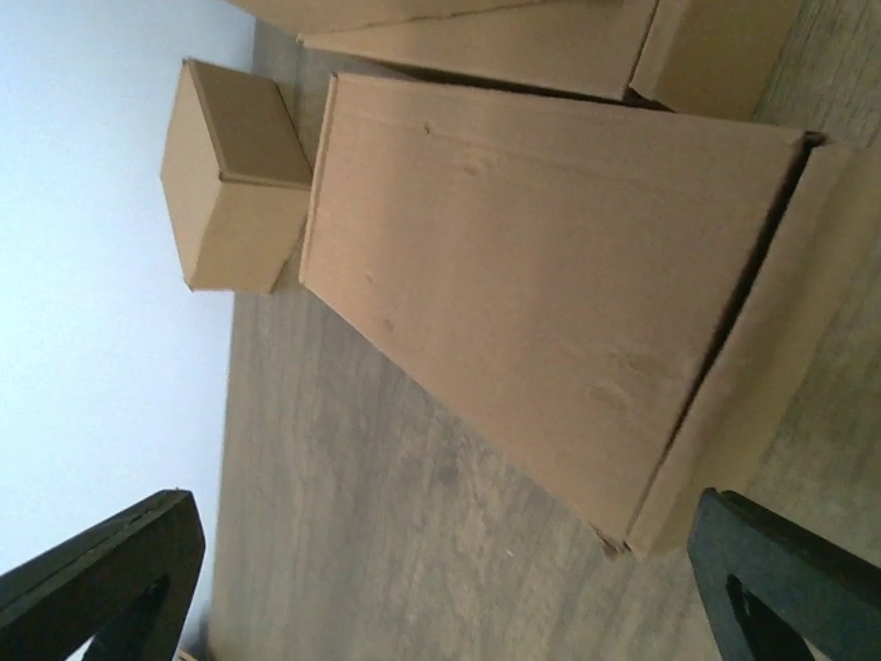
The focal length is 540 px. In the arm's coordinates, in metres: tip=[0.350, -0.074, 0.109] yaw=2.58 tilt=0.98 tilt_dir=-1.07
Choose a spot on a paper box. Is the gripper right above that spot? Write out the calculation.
Paper box: pixel (695, 55)
Going straight down, the gripper lands at: (604, 478)
Gap right in the image ~ 0.014 m
Gap up in the image ~ 0.094 m
Image right, in the arm's axes = (cos(yaw), sin(yaw)) = (cos(2.58), sin(2.58)) = (-0.846, 0.533)
Image up, in the arm's axes = (-sin(yaw), cos(yaw)) = (-0.533, -0.846)
Move = gap right * image right + gap up * image up = 0.014 * (-0.846, 0.533) + 0.094 * (-0.533, -0.846) = (-0.062, -0.072) m
New position = tip + move = (0.350, -0.074) + (-0.062, -0.072) = (0.288, -0.146) m
Length of the move = sqrt((-0.062)**2 + (-0.072)**2) = 0.095 m
Lined up (within 0.02 m)? 0.095 >= 0.02, so no
